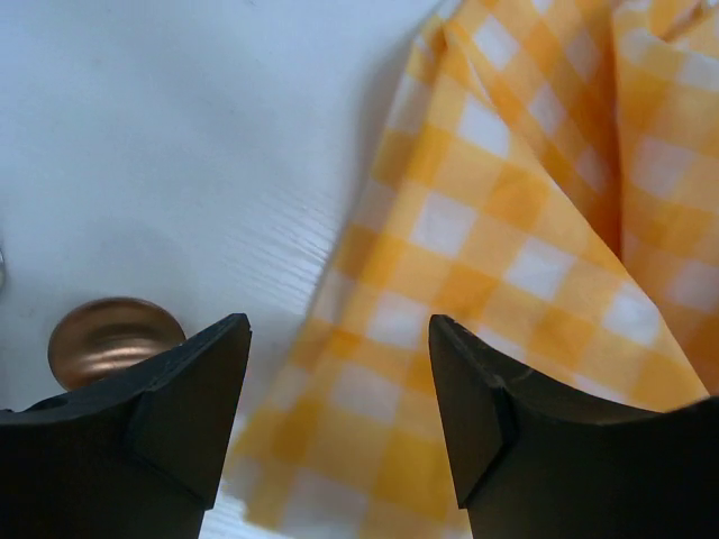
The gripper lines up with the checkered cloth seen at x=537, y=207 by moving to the right.
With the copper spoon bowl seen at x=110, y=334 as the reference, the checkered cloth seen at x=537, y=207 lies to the right in the picture.
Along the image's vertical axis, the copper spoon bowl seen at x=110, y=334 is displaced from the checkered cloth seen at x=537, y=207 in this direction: down.
